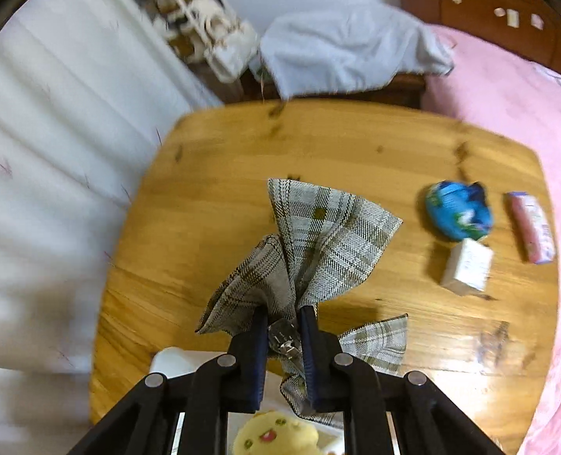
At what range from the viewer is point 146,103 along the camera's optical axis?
0.492 metres

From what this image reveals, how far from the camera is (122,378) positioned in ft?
0.998

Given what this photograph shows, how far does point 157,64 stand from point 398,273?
2.504 feet

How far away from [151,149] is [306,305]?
0.602 metres

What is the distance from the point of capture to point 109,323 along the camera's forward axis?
36.2cm

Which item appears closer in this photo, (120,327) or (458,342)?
(458,342)

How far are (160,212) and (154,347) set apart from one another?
0.247 m

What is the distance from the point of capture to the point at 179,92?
613 millimetres

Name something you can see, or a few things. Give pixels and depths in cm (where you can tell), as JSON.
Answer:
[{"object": "pink packet", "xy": [531, 228]}, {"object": "metal clip", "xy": [283, 337], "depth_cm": 11.2}, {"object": "plaid bow", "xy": [320, 241], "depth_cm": 12.2}, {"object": "blue cloth pouch", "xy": [459, 212], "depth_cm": 20.6}]

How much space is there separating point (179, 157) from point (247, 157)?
18.3 centimetres

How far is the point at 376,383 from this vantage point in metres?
0.057

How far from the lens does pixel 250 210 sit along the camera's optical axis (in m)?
0.339

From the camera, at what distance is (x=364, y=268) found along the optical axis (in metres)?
0.120

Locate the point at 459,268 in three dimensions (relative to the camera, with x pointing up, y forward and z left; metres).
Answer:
(-0.035, 0.184, -0.173)

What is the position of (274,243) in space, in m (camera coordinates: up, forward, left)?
(-0.007, 0.114, 0.003)

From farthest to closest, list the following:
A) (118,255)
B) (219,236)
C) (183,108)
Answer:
(183,108) → (118,255) → (219,236)

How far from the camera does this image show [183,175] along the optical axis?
0.437 m

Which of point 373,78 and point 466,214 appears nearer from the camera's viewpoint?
point 466,214
